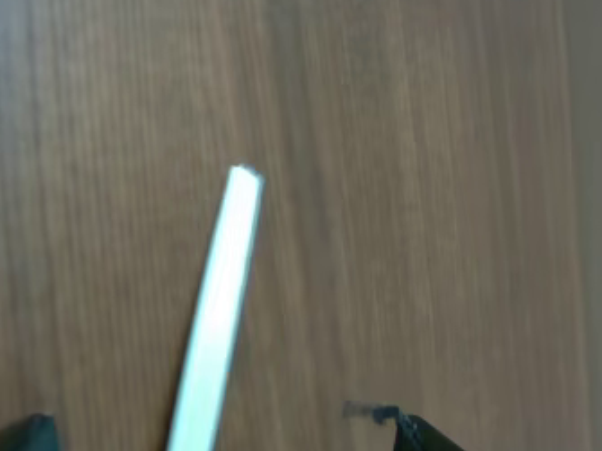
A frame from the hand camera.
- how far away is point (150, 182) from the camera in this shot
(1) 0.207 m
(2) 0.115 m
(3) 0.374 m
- 2
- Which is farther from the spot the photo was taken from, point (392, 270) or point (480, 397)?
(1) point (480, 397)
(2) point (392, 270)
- 1
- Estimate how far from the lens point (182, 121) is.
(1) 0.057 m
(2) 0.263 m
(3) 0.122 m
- 3
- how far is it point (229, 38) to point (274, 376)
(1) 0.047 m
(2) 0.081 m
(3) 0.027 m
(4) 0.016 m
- 2
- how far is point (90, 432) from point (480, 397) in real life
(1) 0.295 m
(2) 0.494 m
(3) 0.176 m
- 3
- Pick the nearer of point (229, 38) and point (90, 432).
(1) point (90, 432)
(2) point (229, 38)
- 1
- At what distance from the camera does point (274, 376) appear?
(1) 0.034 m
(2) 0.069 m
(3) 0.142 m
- 3
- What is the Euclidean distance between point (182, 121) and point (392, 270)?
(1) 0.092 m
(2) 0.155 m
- 1
